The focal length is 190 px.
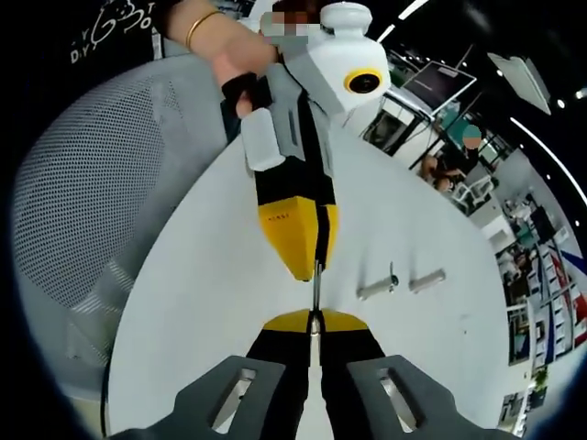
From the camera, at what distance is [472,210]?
2.48 meters

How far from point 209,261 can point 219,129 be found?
21.6 cm

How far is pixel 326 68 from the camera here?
0.302ft

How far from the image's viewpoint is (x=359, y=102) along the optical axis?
13.0 cm

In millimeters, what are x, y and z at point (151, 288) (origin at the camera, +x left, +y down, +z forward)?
(158, 66, 145)

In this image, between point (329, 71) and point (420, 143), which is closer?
point (329, 71)

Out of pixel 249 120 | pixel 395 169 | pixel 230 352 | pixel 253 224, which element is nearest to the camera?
pixel 249 120

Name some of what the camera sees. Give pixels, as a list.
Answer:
- thin cotter pin (316,293)

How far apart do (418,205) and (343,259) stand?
0.32 meters

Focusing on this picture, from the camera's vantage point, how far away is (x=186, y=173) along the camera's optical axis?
250 mm

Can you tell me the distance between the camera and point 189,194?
0.22 meters

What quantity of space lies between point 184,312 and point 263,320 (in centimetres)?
8.2

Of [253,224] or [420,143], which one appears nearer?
[253,224]

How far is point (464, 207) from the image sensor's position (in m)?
2.59

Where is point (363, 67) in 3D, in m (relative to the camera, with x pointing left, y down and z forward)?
(-0.038, -0.101, 0.091)

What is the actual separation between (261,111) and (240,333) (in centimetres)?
18.7

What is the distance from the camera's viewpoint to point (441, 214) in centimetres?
48.8

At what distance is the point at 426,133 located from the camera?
1.55 metres
